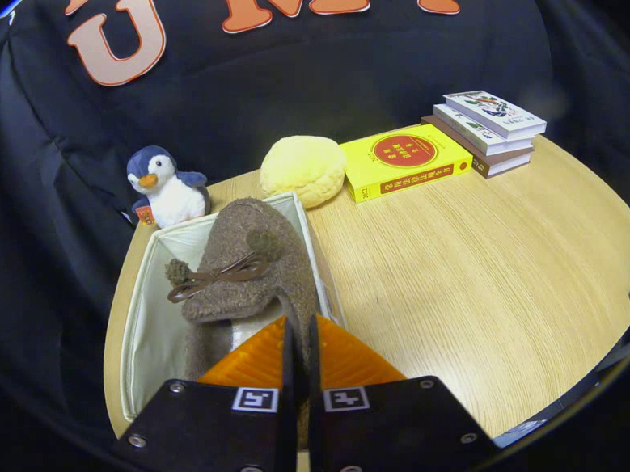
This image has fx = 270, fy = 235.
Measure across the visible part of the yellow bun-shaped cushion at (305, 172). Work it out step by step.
Physical size ≈ 15.2 cm
Edges: (260, 172), (344, 172)
Apparent size = 344 - 260 = 84 px
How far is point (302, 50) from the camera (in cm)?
52.7
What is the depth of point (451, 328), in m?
0.264
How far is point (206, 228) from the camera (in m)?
0.306
